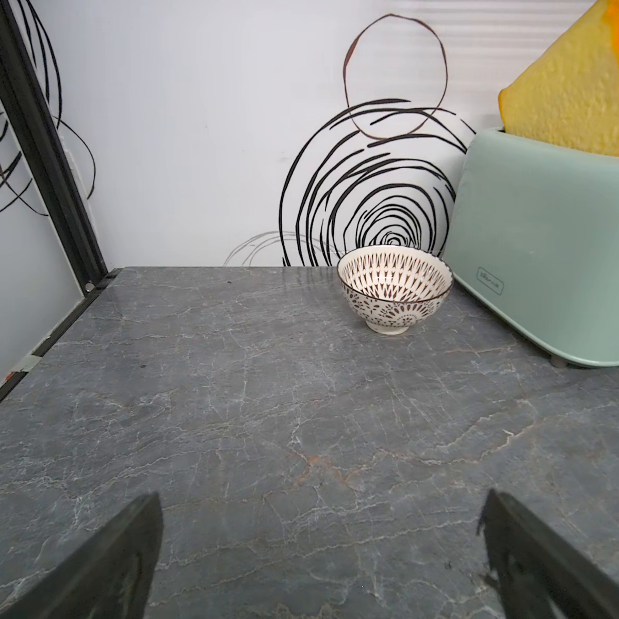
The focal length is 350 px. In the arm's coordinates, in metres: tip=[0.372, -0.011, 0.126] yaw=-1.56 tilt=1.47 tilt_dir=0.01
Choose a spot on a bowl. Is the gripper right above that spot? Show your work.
Bowl: pixel (397, 282)
Spot straight below the gripper: below the image
Offset right in the image ≈ 0.089 m
Offset up in the image ≈ 0.298 m
Image right, in the arm's axes = (cos(yaw), sin(yaw)) = (cos(-1.56), sin(-1.56)) = (0.011, -1.000)
Image up, in the arm's axes = (-sin(yaw), cos(yaw)) = (1.000, 0.011)
Move = offset right × image right + offset up × image up = 0.089 × (0.011, -1.000) + 0.298 × (1.000, 0.011) = (0.299, -0.086) m
New position = tip + move = (0.372, -0.011) + (0.299, -0.086) = (0.671, -0.097) m
Length of the move = √(0.299² + (-0.086)²) = 0.311 m
Lined up (within 0.02 m)? 0.311 ≥ 0.02, so no
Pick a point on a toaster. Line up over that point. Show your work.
Toaster: pixel (587, 243)
Spot straight below the gripper: below the image
Offset right in the image ≈ 0.209 m
Offset up in the image ≈ 0.204 m
Image right, in the arm's axes = (cos(yaw), sin(yaw)) = (cos(-1.56), sin(-1.56)) = (0.011, -1.000)
Image up, in the arm's axes = (-sin(yaw), cos(yaw)) = (1.000, 0.011)
Move = offset right × image right + offset up × image up = 0.209 × (0.011, -1.000) + 0.204 × (1.000, 0.011) = (0.206, -0.207) m
New position = tip + move = (0.372, -0.011) + (0.206, -0.207) = (0.578, -0.218) m
Length of the move = √(0.206² + (-0.207)²) = 0.292 m
Lined up before the move (within 0.02 m)? 0.292 ≥ 0.02, so no
